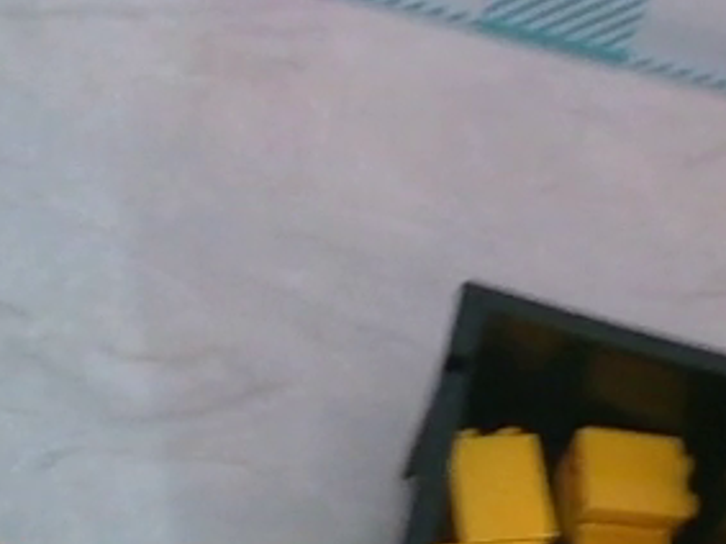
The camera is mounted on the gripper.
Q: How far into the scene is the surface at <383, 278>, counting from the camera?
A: 43.8 centimeters
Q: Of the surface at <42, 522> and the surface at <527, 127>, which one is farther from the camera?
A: the surface at <527, 127>
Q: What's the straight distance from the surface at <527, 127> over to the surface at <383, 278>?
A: 12.7 centimeters
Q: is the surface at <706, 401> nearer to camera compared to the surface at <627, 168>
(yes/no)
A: yes
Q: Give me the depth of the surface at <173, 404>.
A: 39.1 centimeters
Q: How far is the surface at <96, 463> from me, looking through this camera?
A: 37.4 centimeters
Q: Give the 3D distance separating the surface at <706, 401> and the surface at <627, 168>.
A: 18.1 centimeters
